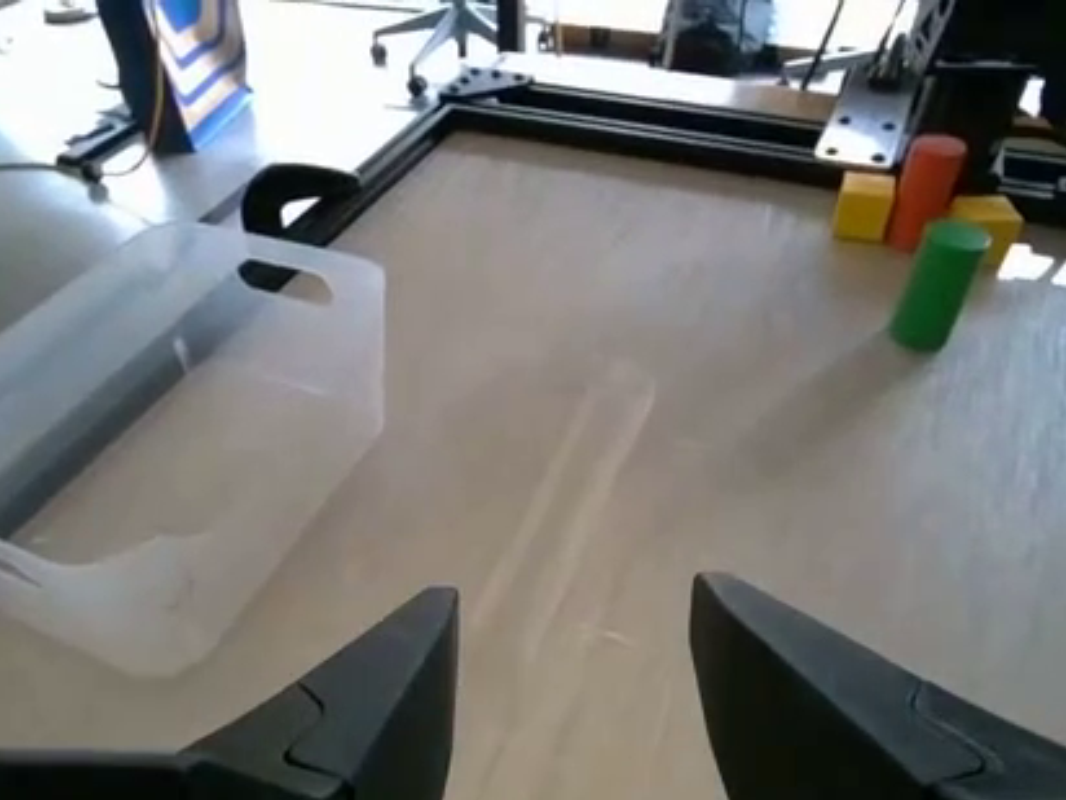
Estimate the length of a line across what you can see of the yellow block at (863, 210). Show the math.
Actual span ≈ 3.8 cm
Opposite edges: (858, 238), (870, 175)
Apparent span = √((870 − 858)² + (238 − 175)²) = 64 px
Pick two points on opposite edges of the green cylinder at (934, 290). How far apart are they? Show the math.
Actual span ≈ 6.7 cm
Opposite edges: (908, 348), (965, 223)
Apparent span = √((965 − 908)² + (348 − 223)²) = 137 px
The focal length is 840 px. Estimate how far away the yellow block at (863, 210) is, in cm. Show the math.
Depth = focal length × actual span / apparent span = 840 × 3.8 / 64 = 49.9 cm
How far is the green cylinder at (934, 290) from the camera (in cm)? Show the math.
Depth = focal length × actual span / apparent span = 840 × 6.7 / 137 = 41.1 cm
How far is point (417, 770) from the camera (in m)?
0.076
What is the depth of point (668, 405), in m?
0.429
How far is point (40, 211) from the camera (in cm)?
240.6
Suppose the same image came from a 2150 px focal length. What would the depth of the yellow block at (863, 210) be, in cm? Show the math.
Depth = focal length × actual span / apparent span = 2150 × 3.8 / 64 = 127.7 cm
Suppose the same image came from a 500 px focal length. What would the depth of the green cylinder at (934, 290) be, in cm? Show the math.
Depth = focal length × actual span / apparent span = 500 × 6.7 / 137 = 24.5 cm
